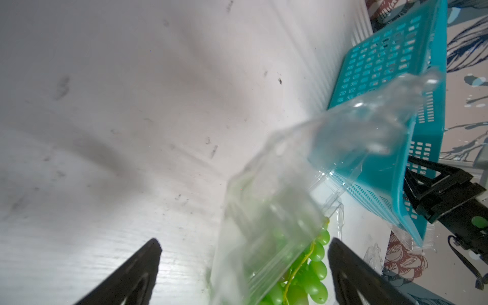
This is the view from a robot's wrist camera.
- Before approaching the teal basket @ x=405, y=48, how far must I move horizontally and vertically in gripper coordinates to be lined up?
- Right by 7.4 in; up by 3.8 in
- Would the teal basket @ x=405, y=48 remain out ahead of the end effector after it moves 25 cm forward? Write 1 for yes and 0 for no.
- 0
